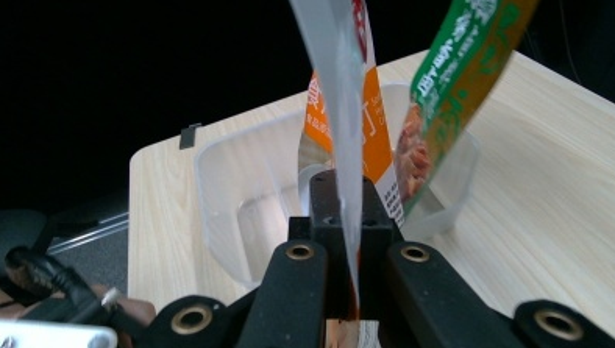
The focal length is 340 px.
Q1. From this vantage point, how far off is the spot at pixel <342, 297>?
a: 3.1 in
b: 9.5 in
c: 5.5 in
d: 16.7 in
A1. a: 3.1 in

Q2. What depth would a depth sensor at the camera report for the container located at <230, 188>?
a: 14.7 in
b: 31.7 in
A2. a: 14.7 in

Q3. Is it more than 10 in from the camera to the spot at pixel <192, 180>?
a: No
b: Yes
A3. b: Yes

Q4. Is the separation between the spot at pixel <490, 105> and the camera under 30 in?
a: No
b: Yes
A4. b: Yes

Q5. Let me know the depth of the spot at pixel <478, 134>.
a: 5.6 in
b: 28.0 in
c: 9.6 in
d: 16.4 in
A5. d: 16.4 in

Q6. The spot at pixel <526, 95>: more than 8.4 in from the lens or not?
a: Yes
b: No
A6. a: Yes

